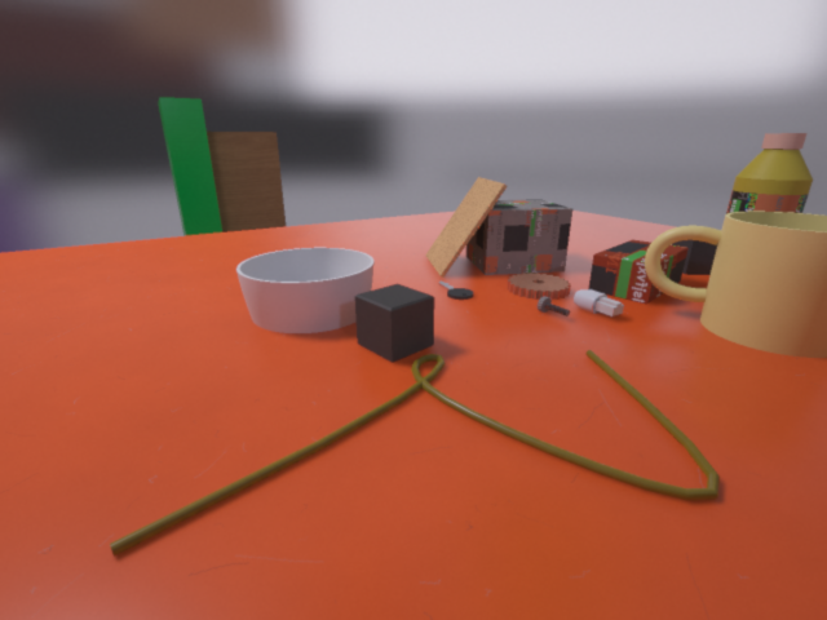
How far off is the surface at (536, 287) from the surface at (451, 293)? 71 mm
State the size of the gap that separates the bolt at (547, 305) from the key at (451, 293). 55 mm
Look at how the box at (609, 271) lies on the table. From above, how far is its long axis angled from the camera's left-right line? 44 degrees
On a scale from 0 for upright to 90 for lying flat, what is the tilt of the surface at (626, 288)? 0 degrees
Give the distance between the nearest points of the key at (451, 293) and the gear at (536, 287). 33 mm
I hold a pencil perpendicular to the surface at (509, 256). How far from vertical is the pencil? 90 degrees
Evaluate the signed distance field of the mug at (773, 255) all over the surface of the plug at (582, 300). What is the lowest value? 29 mm
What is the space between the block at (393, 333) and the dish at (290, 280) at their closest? 26 mm
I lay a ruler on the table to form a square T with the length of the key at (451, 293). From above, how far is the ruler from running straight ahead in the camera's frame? 48 degrees
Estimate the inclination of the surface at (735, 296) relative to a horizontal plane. 89 degrees
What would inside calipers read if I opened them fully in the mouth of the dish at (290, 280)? 94 mm
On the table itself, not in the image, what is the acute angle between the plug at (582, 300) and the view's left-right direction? 59 degrees
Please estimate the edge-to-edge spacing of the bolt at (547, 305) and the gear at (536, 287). 21 mm
